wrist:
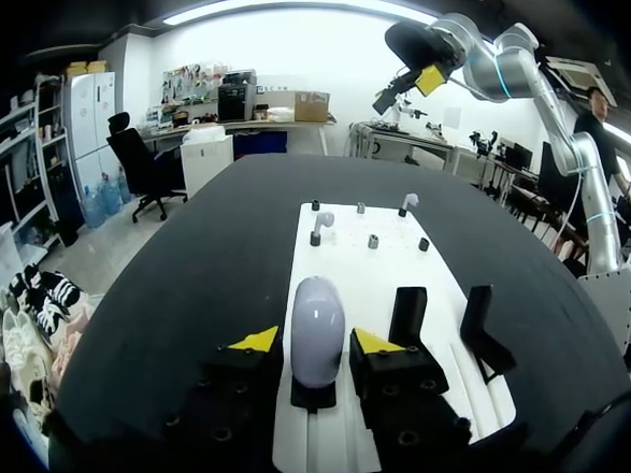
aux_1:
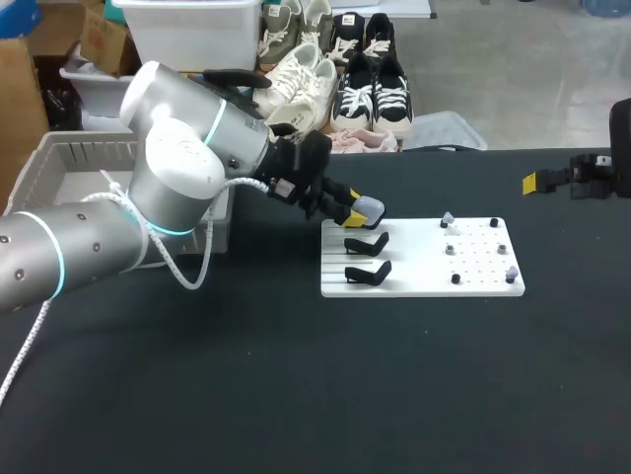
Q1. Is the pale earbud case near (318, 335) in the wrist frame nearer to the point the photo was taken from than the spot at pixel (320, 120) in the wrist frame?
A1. yes

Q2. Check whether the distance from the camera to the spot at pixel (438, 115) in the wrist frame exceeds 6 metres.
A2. no

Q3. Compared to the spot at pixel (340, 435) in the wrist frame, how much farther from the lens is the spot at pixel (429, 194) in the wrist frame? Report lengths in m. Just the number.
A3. 0.34

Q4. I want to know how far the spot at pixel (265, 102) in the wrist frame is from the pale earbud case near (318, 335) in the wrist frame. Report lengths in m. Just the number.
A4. 3.06

